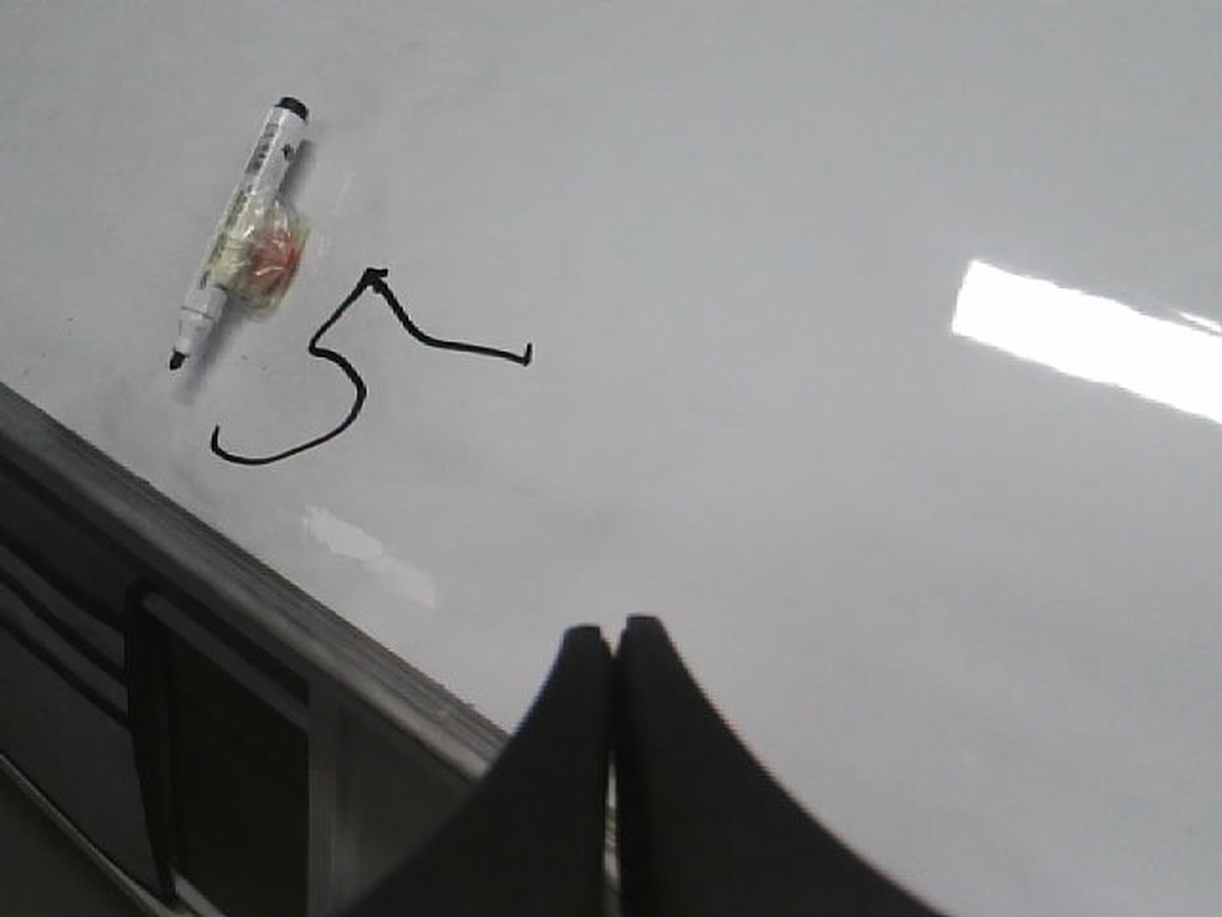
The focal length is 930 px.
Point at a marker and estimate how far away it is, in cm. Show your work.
Pixel: (281, 132)
Edges: (175, 367), (297, 102)
Apparent size = √((297 − 175)² + (367 − 102)²) = 292 px
Real size ≈ 13.1 cm
Depth = focal length × real size / apparent size = 930 × 13.1 / 292 = 41.7 cm
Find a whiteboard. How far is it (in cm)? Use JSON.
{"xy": [923, 549], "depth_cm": 29.6}
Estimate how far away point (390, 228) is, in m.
0.404
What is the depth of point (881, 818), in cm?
27.7
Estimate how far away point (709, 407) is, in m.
0.334
